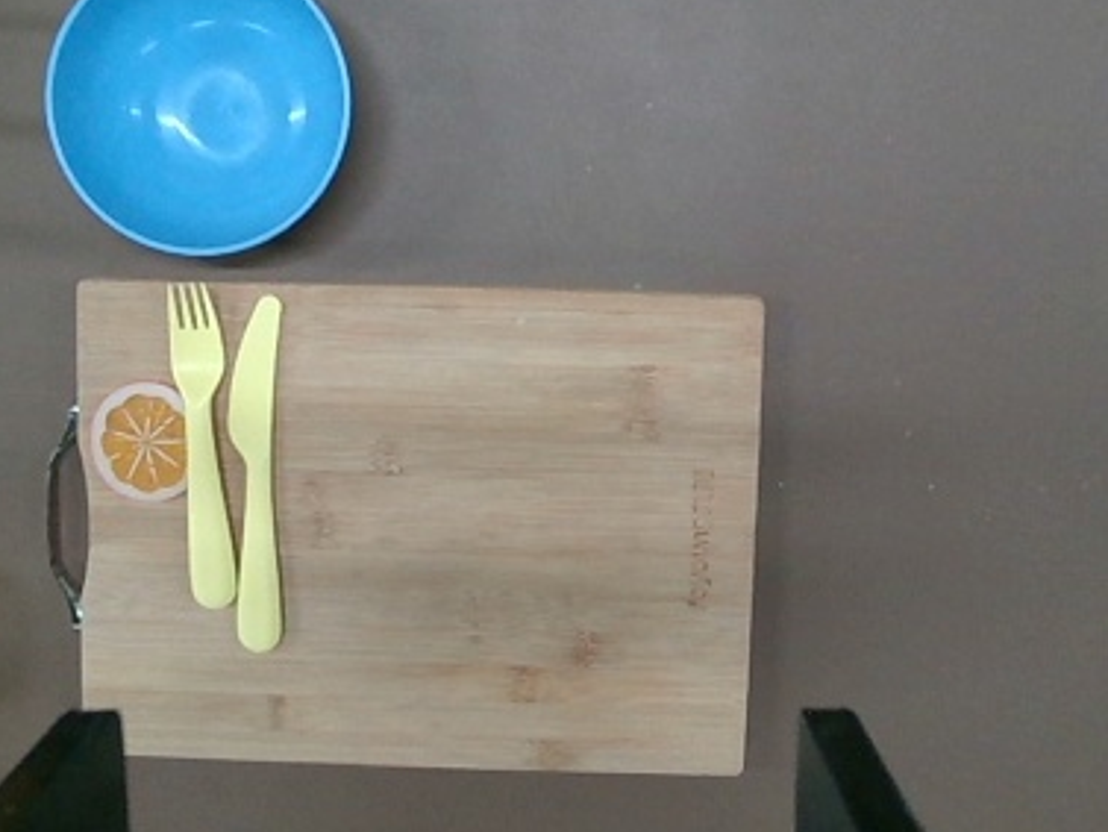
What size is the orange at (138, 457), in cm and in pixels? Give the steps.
True size ≈ 5.6 cm
Edge pixels: (138, 383), (138, 498)
Size in pixels = 498 − 383 = 115 px
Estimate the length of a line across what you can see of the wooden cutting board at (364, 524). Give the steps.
True size ≈ 32.6 cm
Edge pixels: (88, 515), (755, 538)
Size in pixels = √((755 − 88)² + (538 − 515)²) = 667 px
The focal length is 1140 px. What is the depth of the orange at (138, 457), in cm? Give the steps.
Distance from the camera = focal length × true size / size in pixels = 1140 × 5.6 / 115 = 55.5 cm
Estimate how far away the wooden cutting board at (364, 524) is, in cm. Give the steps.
Distance from the camera = focal length × true size / size in pixels = 1140 × 32.6 / 667 = 55.7 cm
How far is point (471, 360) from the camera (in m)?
0.55
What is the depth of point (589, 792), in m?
0.58
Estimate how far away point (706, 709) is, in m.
0.56
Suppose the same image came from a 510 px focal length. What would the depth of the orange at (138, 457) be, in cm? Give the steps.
Distance from the camera = focal length × true size / size in pixels = 510 × 5.6 / 115 = 24.8 cm
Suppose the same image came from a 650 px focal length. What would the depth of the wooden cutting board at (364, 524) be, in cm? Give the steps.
Distance from the camera = focal length × true size / size in pixels = 650 × 32.6 / 667 = 31.8 cm
